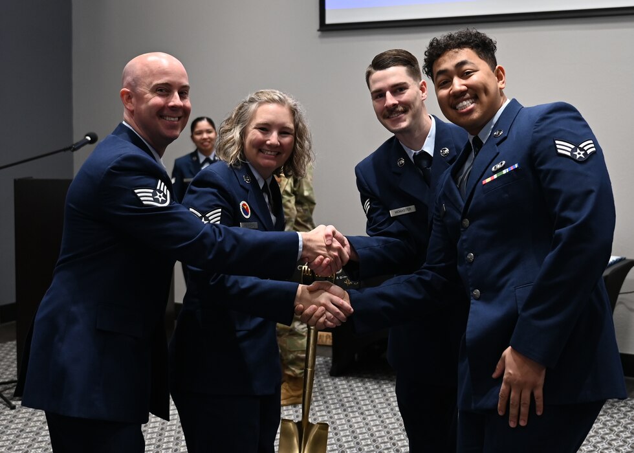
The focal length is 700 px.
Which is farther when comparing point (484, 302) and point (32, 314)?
point (32, 314)

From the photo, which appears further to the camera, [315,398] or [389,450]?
[315,398]

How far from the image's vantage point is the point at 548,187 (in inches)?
55.4

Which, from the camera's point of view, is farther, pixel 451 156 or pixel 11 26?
pixel 11 26

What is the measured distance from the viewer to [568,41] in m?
4.57

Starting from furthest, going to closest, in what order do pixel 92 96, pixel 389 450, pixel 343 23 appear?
pixel 92 96
pixel 343 23
pixel 389 450

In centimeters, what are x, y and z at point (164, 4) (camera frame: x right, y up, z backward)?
(-129, 189, -597)

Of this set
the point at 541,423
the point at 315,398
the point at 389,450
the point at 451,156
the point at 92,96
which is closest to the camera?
the point at 541,423

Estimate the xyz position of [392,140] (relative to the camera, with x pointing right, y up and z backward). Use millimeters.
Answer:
(251, 287, -2340)

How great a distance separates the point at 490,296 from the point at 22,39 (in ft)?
18.2

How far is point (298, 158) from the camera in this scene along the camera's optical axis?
2205 millimetres

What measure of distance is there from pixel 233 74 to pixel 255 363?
4246 mm

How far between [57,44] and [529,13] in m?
4.07

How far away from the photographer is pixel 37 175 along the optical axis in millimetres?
6180

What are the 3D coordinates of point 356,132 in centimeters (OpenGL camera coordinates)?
(29, 71, -527)

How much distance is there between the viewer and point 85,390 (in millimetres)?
1627

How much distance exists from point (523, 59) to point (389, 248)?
300 centimetres

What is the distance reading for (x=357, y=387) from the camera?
419cm

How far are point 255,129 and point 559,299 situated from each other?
1.04 metres

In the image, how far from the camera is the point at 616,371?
144cm

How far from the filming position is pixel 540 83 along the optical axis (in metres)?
4.67

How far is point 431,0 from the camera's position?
194 inches

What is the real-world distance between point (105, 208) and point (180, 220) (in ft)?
0.61
